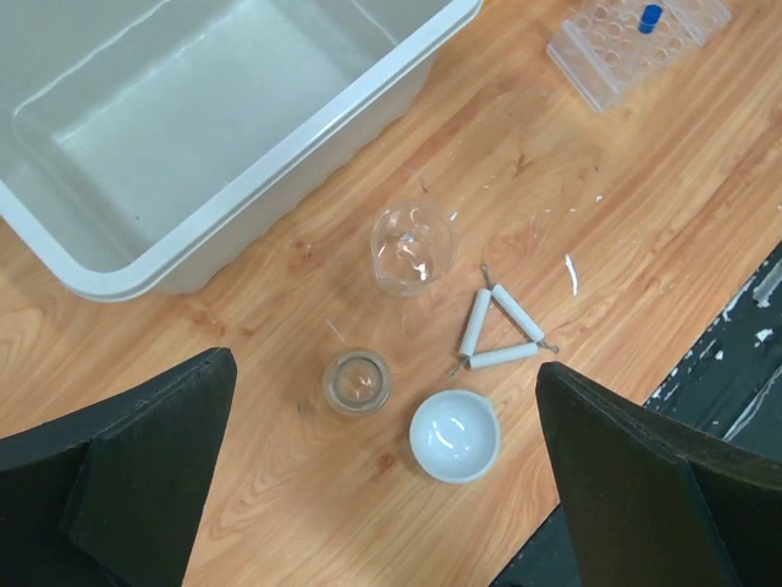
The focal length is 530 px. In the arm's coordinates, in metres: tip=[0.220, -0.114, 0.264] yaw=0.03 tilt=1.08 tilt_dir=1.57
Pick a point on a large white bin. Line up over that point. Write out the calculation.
Large white bin: pixel (144, 121)
Where the gripper would land: (366, 393)
Error right in the image ≈ -0.181 m
Error up in the image ≈ 0.209 m
Image right, in the arm's axes = (cos(yaw), sin(yaw)) = (cos(0.03), sin(0.03)) = (1.000, 0.030)
Image up, in the arm's axes = (-sin(yaw), cos(yaw)) = (-0.030, 1.000)
Move = error right × image right + error up × image up = -0.181 × (1.000, 0.030) + 0.209 × (-0.030, 1.000) = (-0.187, 0.204) m
Target = tip + move = (0.220, -0.114) + (-0.187, 0.204) = (0.033, 0.090) m
Length of the move = √((-0.187)² + 0.204²) = 0.277 m
Already lined up (within 0.02 m)? 0.277 ≥ 0.02, so no
